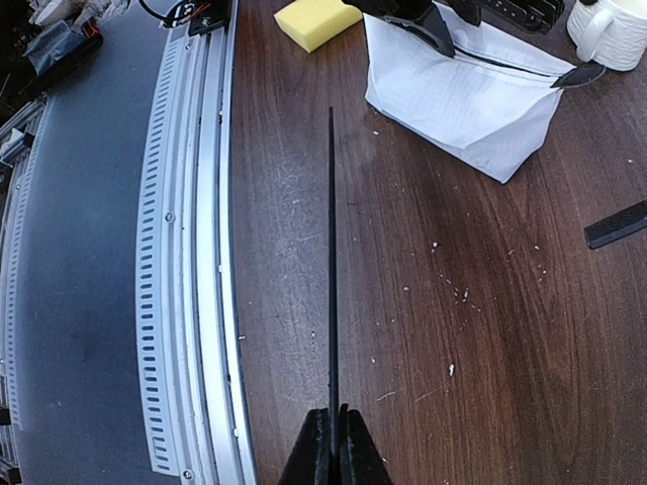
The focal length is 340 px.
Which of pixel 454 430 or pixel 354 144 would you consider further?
pixel 354 144

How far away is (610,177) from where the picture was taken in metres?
0.248

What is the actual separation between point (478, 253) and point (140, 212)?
0.365m

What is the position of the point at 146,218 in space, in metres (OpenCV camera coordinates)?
(-0.212, -0.025, 0.360)

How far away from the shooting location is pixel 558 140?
0.270 meters

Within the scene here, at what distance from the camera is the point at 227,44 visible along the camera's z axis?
16.16 inches

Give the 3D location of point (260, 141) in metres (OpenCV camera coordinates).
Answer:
(-0.072, -0.104, 0.349)

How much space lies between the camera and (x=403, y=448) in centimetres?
24.1

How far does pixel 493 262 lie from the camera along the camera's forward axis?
0.858 ft

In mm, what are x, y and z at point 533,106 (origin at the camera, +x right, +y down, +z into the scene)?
(138, -90, 190)

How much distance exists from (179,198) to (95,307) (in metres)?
0.177

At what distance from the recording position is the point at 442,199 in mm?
286

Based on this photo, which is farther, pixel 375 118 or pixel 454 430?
pixel 375 118

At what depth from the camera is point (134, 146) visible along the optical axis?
0.400m

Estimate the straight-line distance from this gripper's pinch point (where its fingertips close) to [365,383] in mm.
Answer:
184

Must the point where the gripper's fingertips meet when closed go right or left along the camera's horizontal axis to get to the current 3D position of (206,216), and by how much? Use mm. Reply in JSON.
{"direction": "left", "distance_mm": 128}

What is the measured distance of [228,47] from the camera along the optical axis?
408 millimetres

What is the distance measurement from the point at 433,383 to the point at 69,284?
458 mm

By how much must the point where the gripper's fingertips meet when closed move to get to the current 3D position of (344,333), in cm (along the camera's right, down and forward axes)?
(1.1, 2.3, 18.6)

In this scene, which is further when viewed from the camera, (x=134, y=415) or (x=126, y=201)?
(x=126, y=201)

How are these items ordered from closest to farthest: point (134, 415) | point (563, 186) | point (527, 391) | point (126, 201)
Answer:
1. point (527, 391)
2. point (563, 186)
3. point (134, 415)
4. point (126, 201)

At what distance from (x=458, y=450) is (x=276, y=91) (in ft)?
1.313

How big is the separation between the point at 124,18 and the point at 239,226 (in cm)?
61.4

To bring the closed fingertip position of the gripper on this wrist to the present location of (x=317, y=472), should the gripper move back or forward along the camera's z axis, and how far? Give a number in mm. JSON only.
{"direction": "back", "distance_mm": 30}

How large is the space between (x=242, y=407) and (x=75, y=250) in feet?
1.054

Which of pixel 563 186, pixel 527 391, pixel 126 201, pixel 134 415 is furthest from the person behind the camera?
pixel 126 201

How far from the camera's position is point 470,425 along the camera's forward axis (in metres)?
0.233
